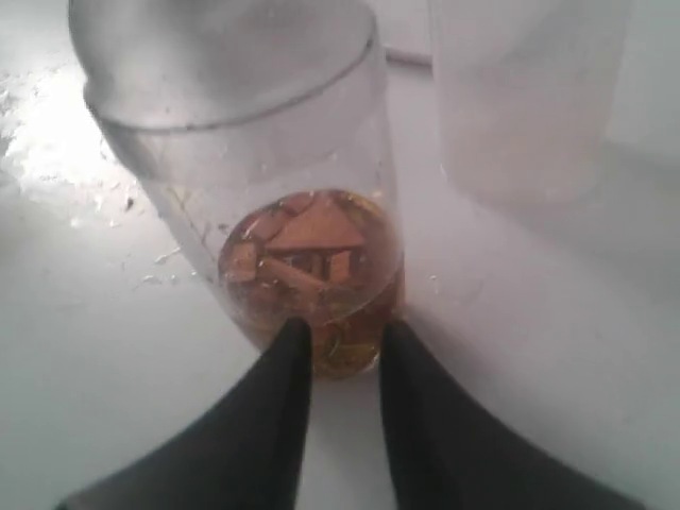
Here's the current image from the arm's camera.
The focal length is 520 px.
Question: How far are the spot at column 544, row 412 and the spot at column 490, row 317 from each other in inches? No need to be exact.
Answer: 2

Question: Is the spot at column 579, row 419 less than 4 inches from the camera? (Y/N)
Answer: N

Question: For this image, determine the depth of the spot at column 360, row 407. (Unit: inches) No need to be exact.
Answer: 8

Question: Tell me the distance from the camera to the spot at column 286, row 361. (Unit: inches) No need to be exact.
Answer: 4

